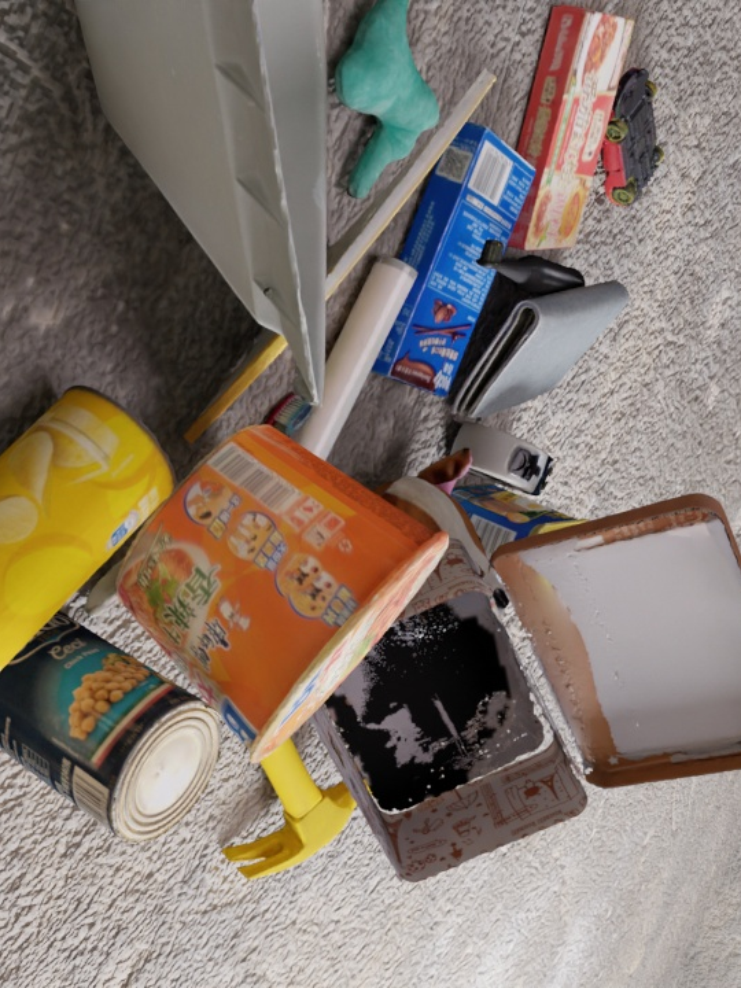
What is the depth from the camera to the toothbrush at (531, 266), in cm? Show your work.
Edges: (482, 248), (583, 286)
True span across the line of sight ≈ 7.2 cm
Span in the image = √((583 − 482)² + (286 − 248)²) = 108 px
Focal length ≈ 1260 px
Distance from the camera = focal length × true span / span in the image = 1260 × 7.2 / 108 = 84.0 cm
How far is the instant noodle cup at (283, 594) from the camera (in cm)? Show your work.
Edges: (447, 536), (250, 758)
True span across the line of sight ≈ 15.1 cm
Span in the image = √((447 − 250)² + (758 − 536)²) = 297 px
Distance from the camera = focal length × true span / span in the image = 1260 × 15.1 / 297 = 64.1 cm
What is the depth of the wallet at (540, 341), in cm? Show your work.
Edges: (454, 418), (625, 288)
True span across the line of sight ≈ 15.2 cm
Span in the image = √((625 − 454)² + (418 − 288)²) = 215 px
Distance from the camera = focal length × true span / span in the image = 1260 × 15.2 / 215 = 89.1 cm
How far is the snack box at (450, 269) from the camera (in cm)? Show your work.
Edges: (497, 135), (400, 382)
True span across the line of sight ≈ 16.6 cm
Span in the image = √((497 − 400)² + (382 − 135)²) = 265 px
Distance from the camera = focal length × true span / span in the image = 1260 × 16.6 / 265 = 78.9 cm
